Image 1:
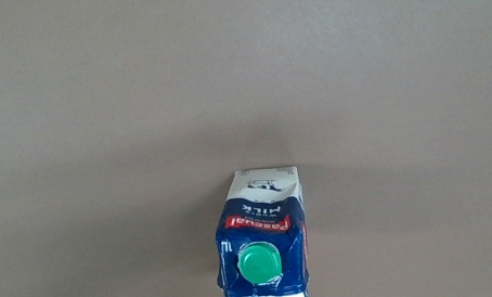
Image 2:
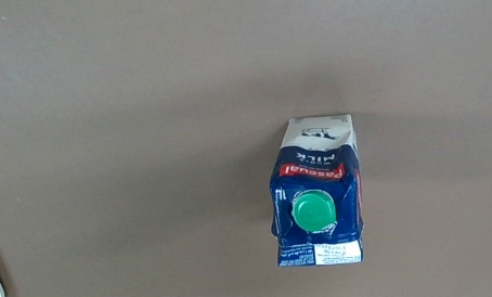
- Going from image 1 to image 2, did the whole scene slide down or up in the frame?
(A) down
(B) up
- (B)
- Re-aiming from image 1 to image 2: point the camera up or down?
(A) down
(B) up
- (A)
